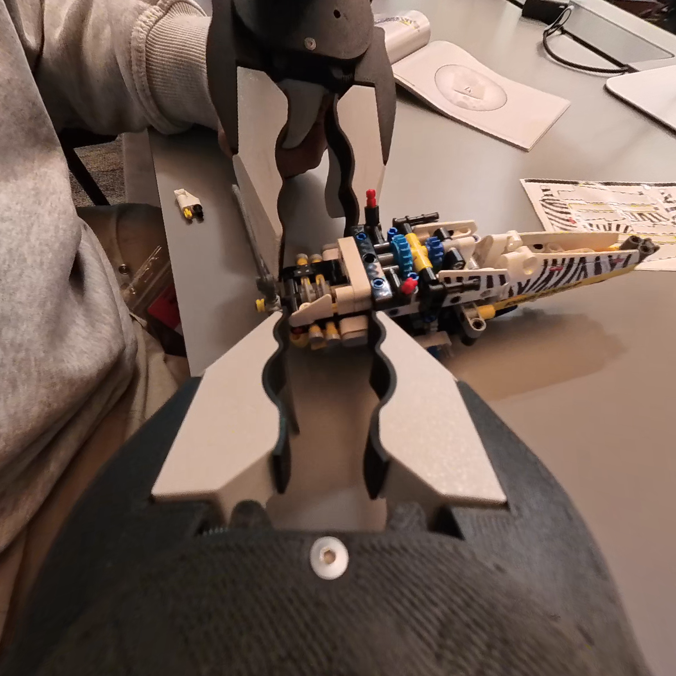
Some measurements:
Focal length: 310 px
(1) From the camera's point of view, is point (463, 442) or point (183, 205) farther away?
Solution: point (183, 205)
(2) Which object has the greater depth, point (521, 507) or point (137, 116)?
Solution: point (137, 116)
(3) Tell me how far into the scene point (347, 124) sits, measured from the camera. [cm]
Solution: 16.9 cm
